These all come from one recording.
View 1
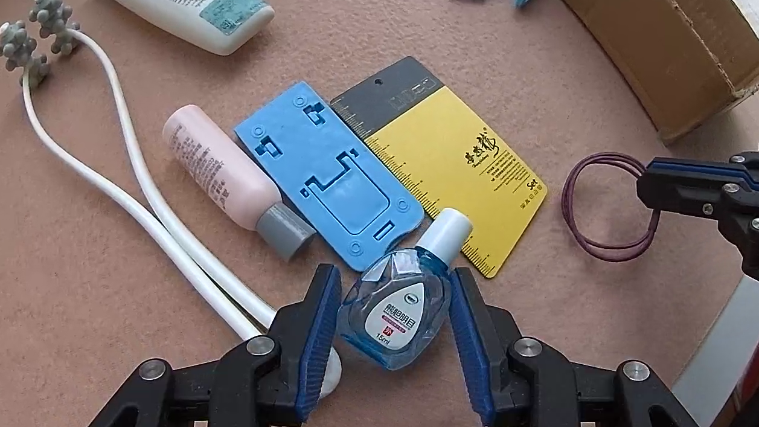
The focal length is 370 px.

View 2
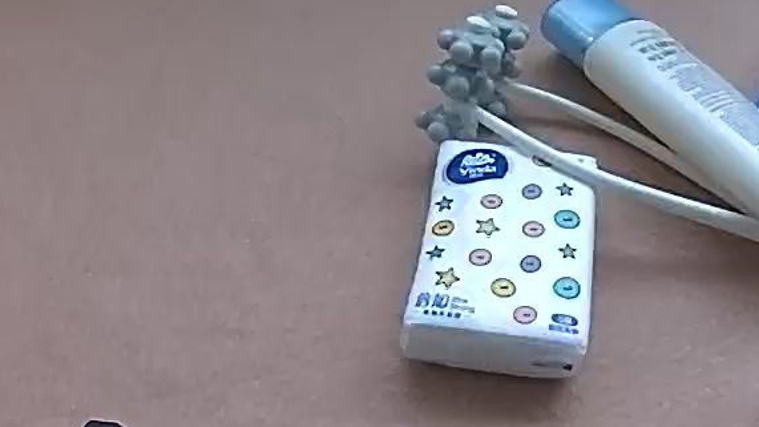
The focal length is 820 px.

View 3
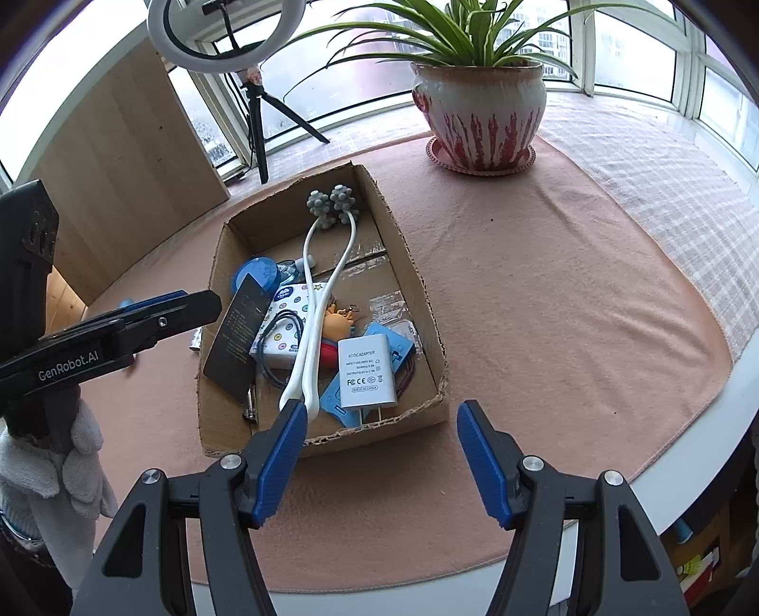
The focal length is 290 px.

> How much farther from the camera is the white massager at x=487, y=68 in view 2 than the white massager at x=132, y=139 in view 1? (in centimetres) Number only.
15.5
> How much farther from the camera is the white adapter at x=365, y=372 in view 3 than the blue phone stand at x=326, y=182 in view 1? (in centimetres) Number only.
4.8
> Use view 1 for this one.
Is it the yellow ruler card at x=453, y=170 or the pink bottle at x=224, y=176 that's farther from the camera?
yellow ruler card
